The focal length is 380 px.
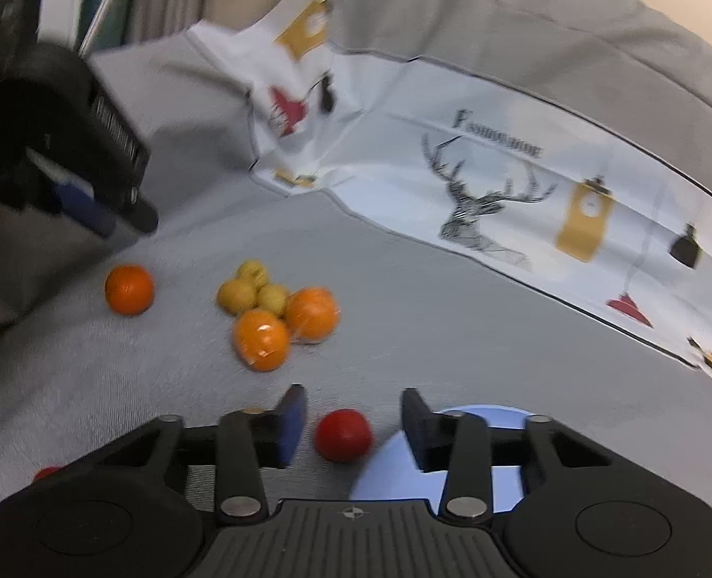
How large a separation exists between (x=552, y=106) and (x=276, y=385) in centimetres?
48.2

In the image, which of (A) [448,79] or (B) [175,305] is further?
(A) [448,79]

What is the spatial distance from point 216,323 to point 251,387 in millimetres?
63

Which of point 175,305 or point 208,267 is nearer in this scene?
point 175,305

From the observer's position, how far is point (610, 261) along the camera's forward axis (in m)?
0.447

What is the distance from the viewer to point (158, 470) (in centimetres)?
6.2

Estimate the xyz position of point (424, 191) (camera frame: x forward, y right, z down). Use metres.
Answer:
(0.511, 0.095, -0.135)

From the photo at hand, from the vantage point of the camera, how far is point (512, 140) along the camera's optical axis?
46.6 centimetres

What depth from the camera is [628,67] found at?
14.26 inches

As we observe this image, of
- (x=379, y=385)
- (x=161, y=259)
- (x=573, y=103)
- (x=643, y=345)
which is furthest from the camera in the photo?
(x=573, y=103)

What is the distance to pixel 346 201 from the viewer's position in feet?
1.457

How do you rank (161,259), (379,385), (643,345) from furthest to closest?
(643,345) → (161,259) → (379,385)

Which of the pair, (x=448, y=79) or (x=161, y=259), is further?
(x=448, y=79)

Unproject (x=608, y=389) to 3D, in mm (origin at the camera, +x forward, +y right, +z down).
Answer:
(295, 238, 91)

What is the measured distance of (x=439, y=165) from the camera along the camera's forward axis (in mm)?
515

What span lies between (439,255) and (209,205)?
0.260 meters

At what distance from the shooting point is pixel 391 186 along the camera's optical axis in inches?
20.28

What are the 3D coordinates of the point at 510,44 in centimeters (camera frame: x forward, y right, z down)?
(41.4, 20.8, -33.5)

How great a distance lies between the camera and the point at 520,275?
0.415m

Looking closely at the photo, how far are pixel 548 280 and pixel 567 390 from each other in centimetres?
17.7

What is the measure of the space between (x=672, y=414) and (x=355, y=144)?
1.756ft

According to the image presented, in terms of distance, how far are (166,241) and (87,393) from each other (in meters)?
0.176

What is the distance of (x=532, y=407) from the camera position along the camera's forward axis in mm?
267
